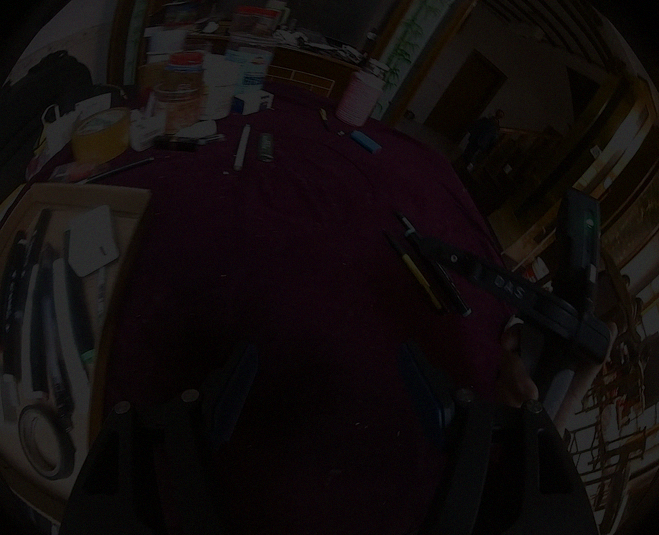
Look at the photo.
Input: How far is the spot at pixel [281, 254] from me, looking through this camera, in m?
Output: About 0.258 metres
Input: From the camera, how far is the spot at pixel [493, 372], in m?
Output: About 0.279 metres
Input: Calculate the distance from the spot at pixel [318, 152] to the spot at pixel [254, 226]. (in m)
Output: About 0.229 metres
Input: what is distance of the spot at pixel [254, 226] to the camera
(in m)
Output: About 0.265 metres
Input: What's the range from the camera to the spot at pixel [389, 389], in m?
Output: About 0.218 metres
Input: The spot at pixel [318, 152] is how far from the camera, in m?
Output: About 0.409 metres
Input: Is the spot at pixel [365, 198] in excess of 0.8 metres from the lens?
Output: No
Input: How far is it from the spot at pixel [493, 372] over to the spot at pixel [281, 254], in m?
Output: About 0.320 metres
